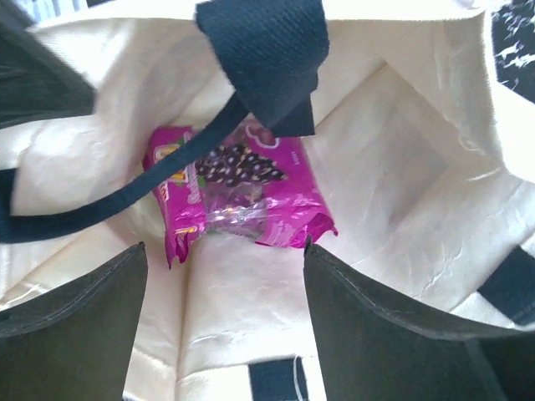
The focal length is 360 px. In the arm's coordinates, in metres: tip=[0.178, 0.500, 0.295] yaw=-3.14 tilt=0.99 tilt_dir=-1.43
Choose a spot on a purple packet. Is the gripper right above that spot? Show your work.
Purple packet: at (244, 194)
Going straight down, the gripper lands at: (260, 244)
Offset right in the image ~ -0.007 m
Offset up in the image ~ 0.040 m
Image right, in the arm's axes = (cos(yaw), sin(yaw)) = (cos(-3.14), sin(-3.14)) = (-1.000, -0.002)
Image up, in the arm's axes = (-sin(yaw), cos(yaw)) = (0.002, -1.000)
Move = offset right * image right + offset up * image up = -0.007 * (-1.000, -0.002) + 0.040 * (0.002, -1.000) = (0.007, -0.040) m
New position = tip + move = (0.178, 0.500) + (0.007, -0.040) = (0.185, 0.460) m
Distance to move = sqrt(0.007**2 + (-0.040)**2) = 0.041 m
Lined up (within 0.02 m)? 0.041 >= 0.02, so no
